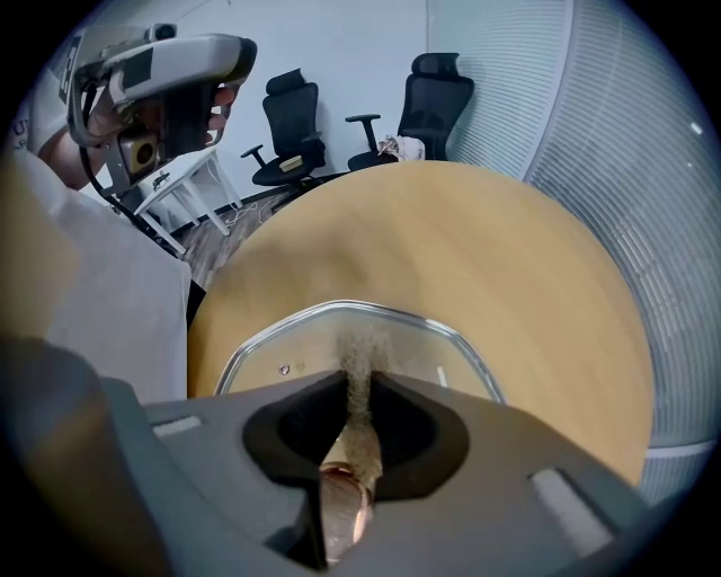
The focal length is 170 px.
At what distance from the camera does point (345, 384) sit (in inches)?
3.76

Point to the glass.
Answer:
(406, 333)

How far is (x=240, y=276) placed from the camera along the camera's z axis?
0.213 meters

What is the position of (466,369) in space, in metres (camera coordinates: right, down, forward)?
(0.101, 0.080, 0.139)

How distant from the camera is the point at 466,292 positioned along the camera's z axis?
17.9 cm

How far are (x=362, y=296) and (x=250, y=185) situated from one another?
7.033 feet

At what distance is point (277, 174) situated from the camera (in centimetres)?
104.4

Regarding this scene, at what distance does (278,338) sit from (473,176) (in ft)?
1.636

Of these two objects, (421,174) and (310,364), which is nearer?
(310,364)

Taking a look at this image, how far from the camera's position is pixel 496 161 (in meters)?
0.604

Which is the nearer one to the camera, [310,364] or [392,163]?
[310,364]

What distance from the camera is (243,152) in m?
1.219

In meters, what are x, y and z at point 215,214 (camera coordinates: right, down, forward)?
(-1.364, -0.670, 1.235)

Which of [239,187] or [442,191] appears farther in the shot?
[239,187]

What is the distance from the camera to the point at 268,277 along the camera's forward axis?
0.680 ft

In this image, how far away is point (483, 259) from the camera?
7.89 inches

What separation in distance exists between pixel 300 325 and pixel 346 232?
142mm

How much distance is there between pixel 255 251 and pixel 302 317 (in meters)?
0.147
